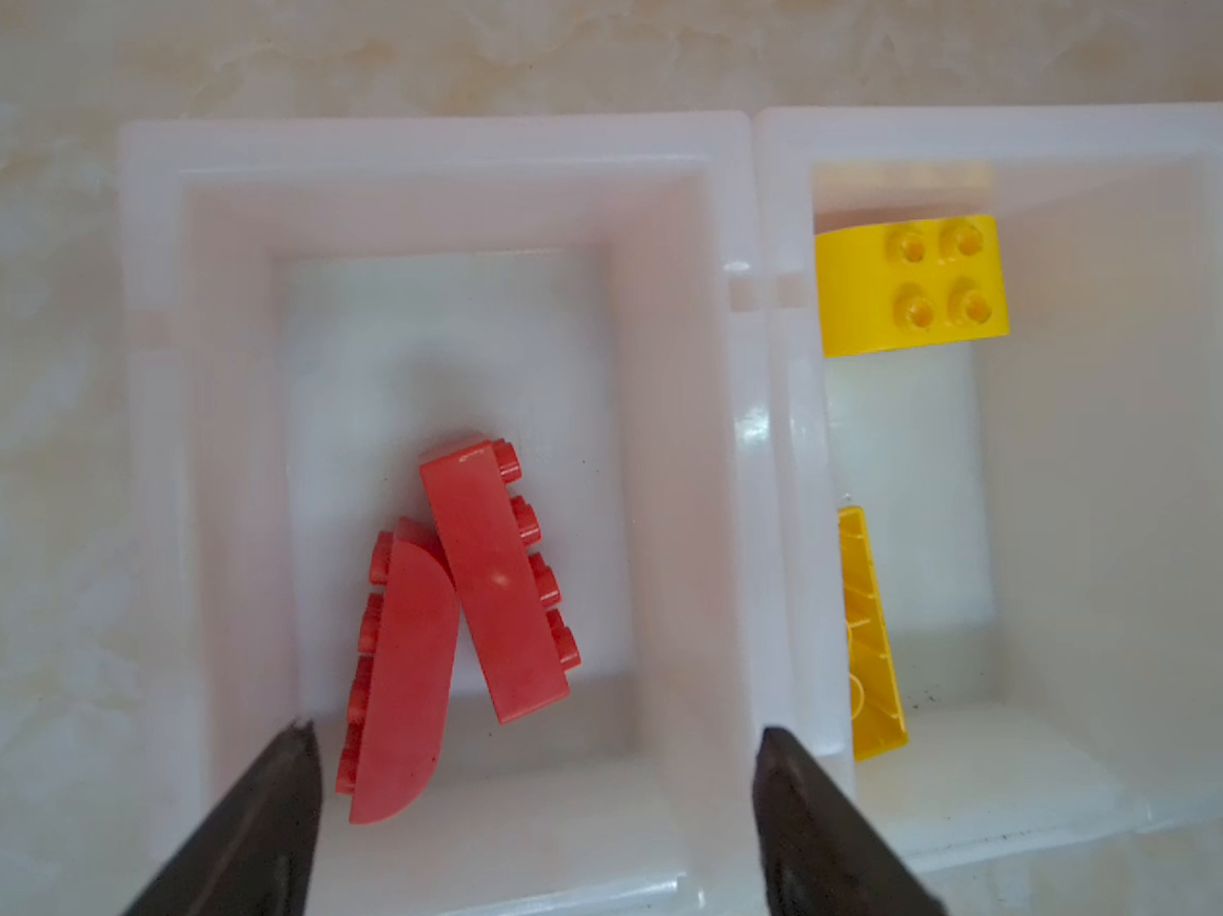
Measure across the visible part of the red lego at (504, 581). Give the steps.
True span: about 6.3 cm
Opposite edges: (464, 449), (543, 705)
Span in pixels = sqrt((543 - 464)^2 + (705 - 449)^2) = 268 px
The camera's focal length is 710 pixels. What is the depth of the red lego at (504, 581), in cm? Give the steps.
Distance = focal length * true span / span in pixels = 710 * 6.3 / 268 = 16.7 cm
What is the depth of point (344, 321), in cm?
20.5
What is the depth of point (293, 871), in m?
0.08
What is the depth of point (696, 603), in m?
0.17
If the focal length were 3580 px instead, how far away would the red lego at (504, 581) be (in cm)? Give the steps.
Distance = focal length * true span / span in pixels = 3580 * 6.3 / 268 = 84.2 cm
